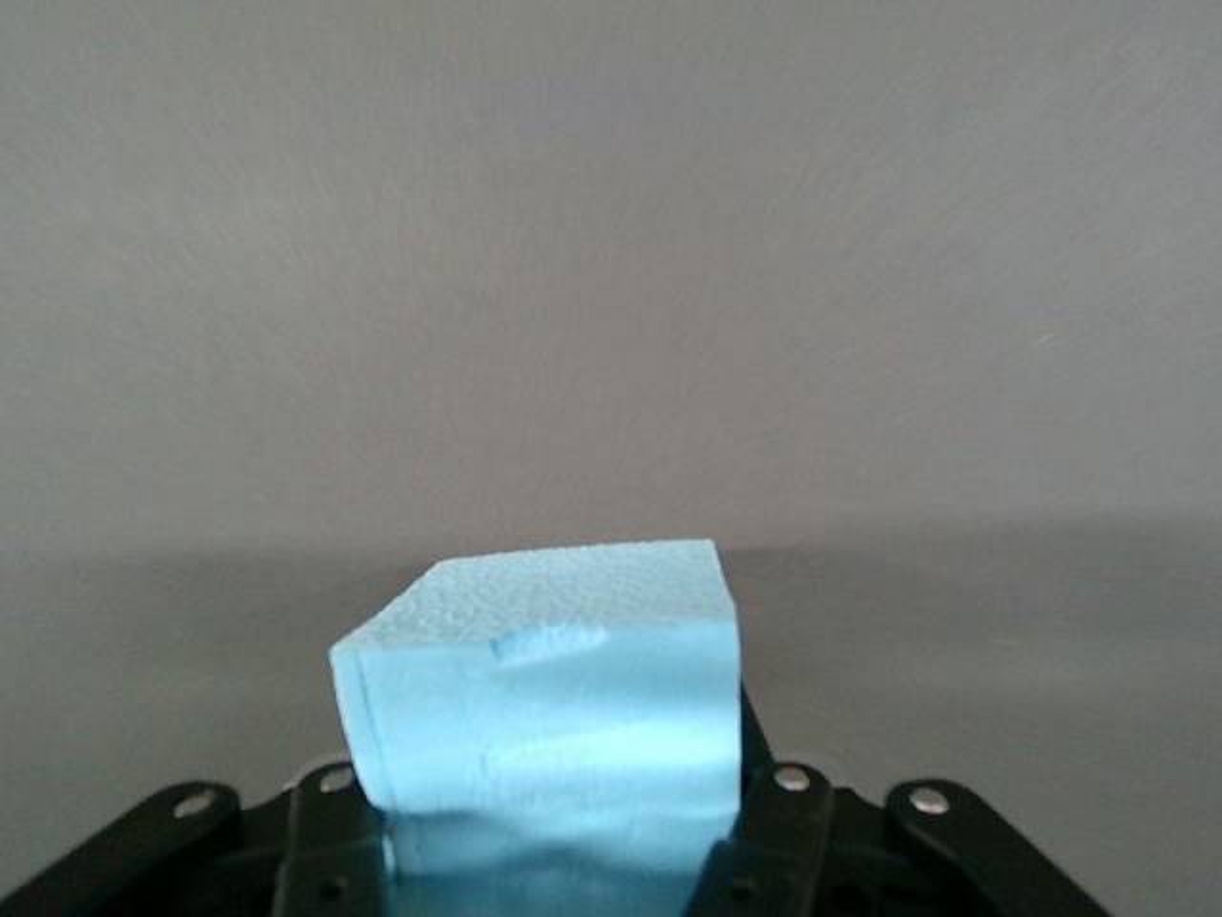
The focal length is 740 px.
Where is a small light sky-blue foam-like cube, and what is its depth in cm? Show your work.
Location: (541, 698)
Endpoints: (342, 714), (737, 704)
Span in pixels = √((737 − 342)² + (714 − 704)²) = 395 px
Real span ≈ 5.9 cm
Depth = focal length × real span / span in pixels = 740 × 5.9 / 395 = 11.1 cm
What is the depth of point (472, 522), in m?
0.200
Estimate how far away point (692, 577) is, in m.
0.148
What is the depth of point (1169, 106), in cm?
18.4
